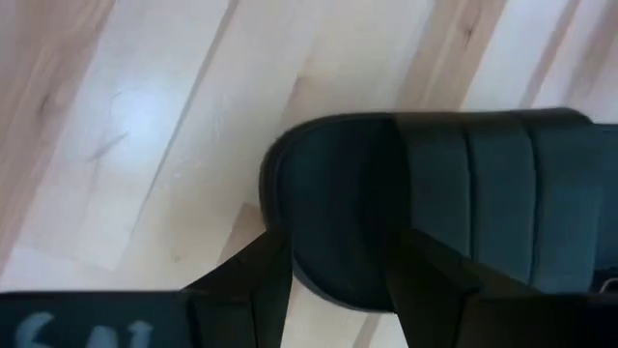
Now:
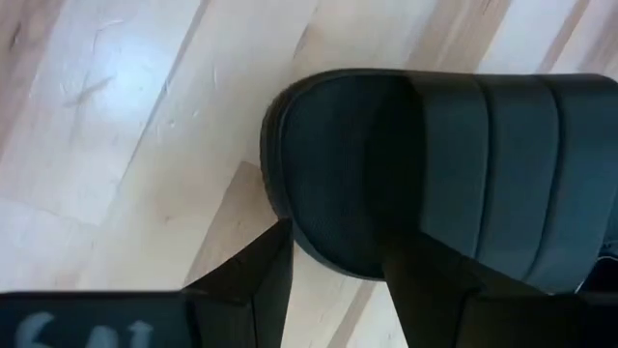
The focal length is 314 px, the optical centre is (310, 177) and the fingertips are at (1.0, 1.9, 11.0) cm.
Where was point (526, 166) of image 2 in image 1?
[508, 197]
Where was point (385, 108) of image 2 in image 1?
[373, 148]
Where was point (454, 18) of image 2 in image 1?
[437, 57]
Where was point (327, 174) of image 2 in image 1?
[322, 212]
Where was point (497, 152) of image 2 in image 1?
[479, 185]
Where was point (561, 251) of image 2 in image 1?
[554, 277]
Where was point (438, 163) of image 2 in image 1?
[423, 198]
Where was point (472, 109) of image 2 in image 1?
[452, 146]
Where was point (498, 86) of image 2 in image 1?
[474, 123]
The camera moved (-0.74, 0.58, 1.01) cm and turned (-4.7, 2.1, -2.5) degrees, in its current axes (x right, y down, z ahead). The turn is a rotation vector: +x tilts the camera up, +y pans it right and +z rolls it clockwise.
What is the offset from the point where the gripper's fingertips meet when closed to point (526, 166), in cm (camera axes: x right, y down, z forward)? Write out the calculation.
Same point in image 1: (508, 197)
Lens distortion: small
With the camera's turn undone = (508, 197) rotated by (4.7, -2.1, 2.5) degrees = (491, 179)
Parallax in x = 491 - 526 = -35 px
Pixels from centre = 491 - 310 = 181 px
Depth = (focal length * move right - pixels from centre * move ahead) / parallax = (314 * (-0.74) - 181 * 1.01) / (-35) = (-232.36 - 182.81) / (-35) = -415.17 / (-35) = 11.9 cm
Right of the camera = (x - centre x) * depth / focal length = (526 - 310) * 11.9 / 314 = 8.2 cm
Down from the camera = (y - centre y) * depth / focal length = (166 - 177) * 11.9 / 314 = -0.4 cm
From the fingertips = (right, down, depth) - fingertips = (8.2, -0.4, 11.9) - (1.0, 1.9, 11.0) = (7.2, -2.3, 0.9) cm
Is that point where the fingertips would close? no
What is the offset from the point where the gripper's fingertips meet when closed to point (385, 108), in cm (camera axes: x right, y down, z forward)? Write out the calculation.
Same point in image 1: (373, 148)
Lens distortion: small
With the camera's turn undone = (373, 148) rotated by (4.7, -2.1, 2.5) degrees = (363, 125)
Parallax in x = 363 - 385 = -22 px
Pixels from centre = 363 - 310 = 53 px
Depth = (focal length * move right - pixels from centre * move ahead) / parallax = (314 * (-0.74) - 53 * 1.01) / (-22) = (-232.36 - 53.53) / (-22) = -285.89 / (-22) = 13.0 cm
Right of the camera = (x - centre x) * depth / focal length = (385 - 310) * 13.0 / 314 = 3.1 cm
Down from the camera = (y - centre y) * depth / focal length = (108 - 177) * 13.0 / 314 = -2.9 cm
From the fingertips = (right, down, depth) - fingertips = (3.1, -2.9, 13.0) - (1.0, 1.9, 11.0) = (2.1, -4.8, 2.0) cm
Is that point where the fingertips would close? no
